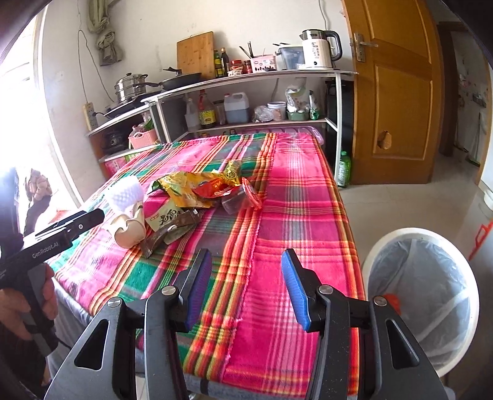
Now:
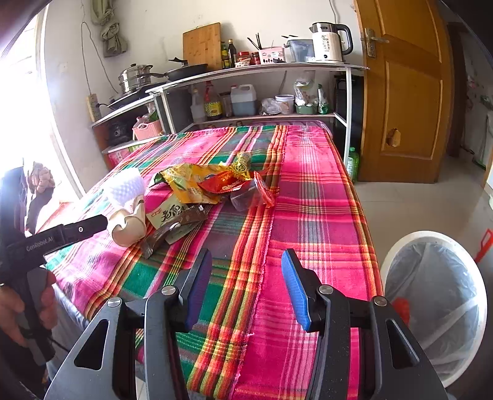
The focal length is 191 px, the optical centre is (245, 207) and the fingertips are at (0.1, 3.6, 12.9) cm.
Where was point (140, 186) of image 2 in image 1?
[139, 193]
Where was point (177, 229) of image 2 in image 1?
[174, 231]
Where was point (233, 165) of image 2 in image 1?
[224, 172]
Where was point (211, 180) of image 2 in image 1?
[204, 186]
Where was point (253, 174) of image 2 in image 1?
[241, 181]
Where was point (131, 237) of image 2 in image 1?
[132, 239]
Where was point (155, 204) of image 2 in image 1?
[153, 209]
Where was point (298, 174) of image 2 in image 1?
[284, 179]
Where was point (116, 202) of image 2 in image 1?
[117, 208]
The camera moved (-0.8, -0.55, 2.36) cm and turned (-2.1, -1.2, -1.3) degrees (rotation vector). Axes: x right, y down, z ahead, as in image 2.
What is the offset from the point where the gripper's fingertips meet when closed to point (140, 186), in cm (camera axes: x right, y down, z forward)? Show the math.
In image 1: (139, 193)
Lens distortion: too large to triangulate
Depth by eye ~ 26.7 cm
Right of the camera ~ -16.6 cm
Down from the camera ~ -3.2 cm
From the fingertips = (right, down, depth) - fingertips = (-16.6, -3.2, 26.7) - (0.1, 3.6, 12.9) = (-16.7, -6.8, 13.8) cm
Between the fingers? no
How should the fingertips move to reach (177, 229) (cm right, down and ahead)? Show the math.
In image 1: (174, 231)
Lens distortion: small
Without the rotation = (174, 231) rotated by (2.1, 1.2, 1.3) degrees = (178, 222)
Shift in y = 222 - 229 = -7 px, too small to triangulate
Depth by eye ~ 20.6 cm
Right of the camera ~ -7.7 cm
Down from the camera ~ 2.6 cm
From the fingertips = (right, down, depth) - fingertips = (-7.7, 2.6, 20.6) - (0.1, 3.6, 12.9) = (-7.8, -1.0, 7.7) cm
Between the fingers? no
